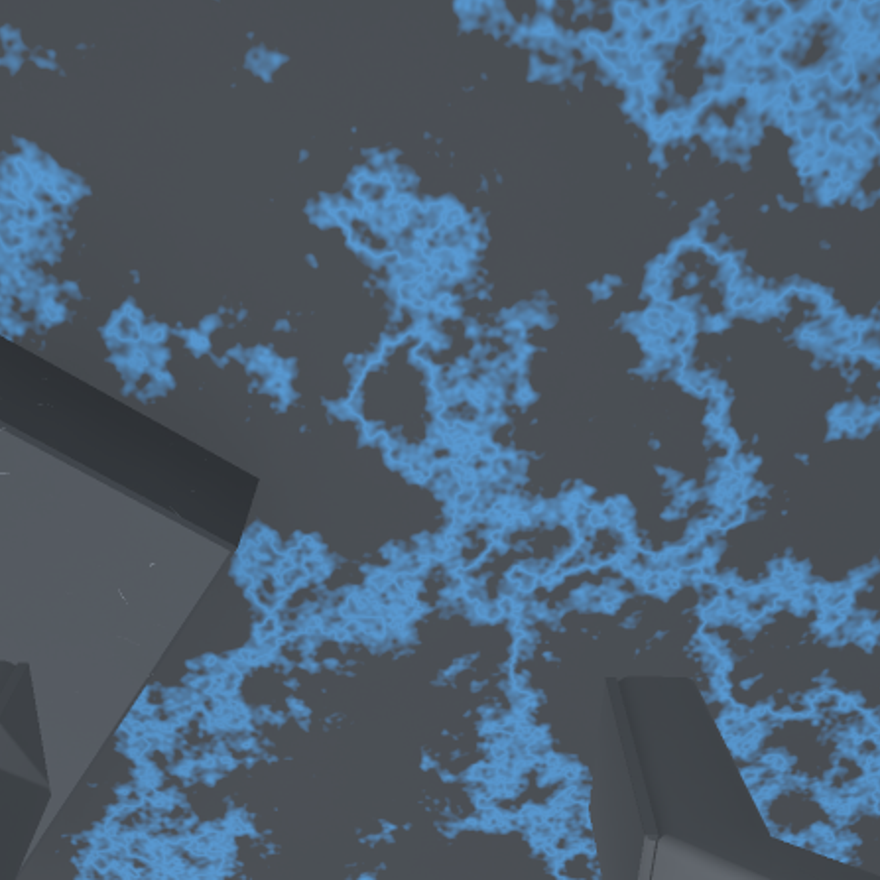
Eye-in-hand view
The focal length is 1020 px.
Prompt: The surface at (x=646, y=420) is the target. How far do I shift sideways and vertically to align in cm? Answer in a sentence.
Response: The lateral and vertical move bringing the gripper in line with the surface at (x=646, y=420) is 5.4 centimeters right and 0.8 centimeters up.

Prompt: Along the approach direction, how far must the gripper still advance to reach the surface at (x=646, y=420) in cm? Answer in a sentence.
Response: In the gripper's forward direction, the gap from the tips to the surface at (x=646, y=420) measures 7.3 centimeters.

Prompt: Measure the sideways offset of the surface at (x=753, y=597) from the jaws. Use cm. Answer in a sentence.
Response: Measured sideways from the fingers, the position of the surface at (x=753, y=597) is 7.8 centimeters right.

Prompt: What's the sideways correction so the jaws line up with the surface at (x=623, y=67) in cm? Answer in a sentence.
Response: To be in line with the surface at (x=623, y=67), the fingertips should slide 4.4 centimeters right.

